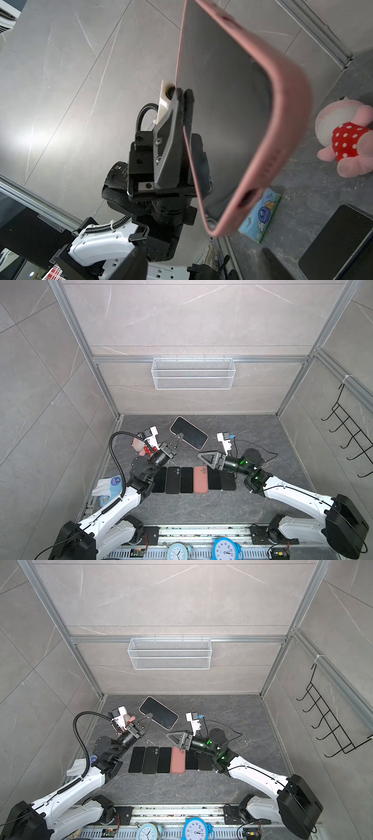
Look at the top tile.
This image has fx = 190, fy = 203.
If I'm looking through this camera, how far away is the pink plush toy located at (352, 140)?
about 0.321 metres
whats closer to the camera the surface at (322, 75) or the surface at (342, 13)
the surface at (342, 13)
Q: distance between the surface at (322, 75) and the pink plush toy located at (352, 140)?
about 0.438 metres
